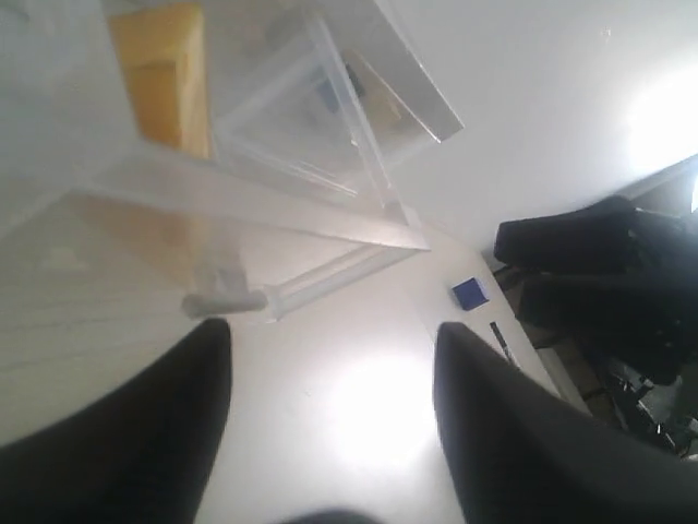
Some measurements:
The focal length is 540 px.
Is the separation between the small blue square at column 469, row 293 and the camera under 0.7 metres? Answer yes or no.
No

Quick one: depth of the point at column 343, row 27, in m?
0.227

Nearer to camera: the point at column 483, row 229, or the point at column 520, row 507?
point at column 520, row 507

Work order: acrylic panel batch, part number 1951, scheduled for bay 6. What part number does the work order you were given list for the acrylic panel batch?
Part number 1951

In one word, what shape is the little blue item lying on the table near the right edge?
Square

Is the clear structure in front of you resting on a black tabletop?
No, the tabletop under the clear structure is white.

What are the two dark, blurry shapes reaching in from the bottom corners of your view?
My gripper's fingers

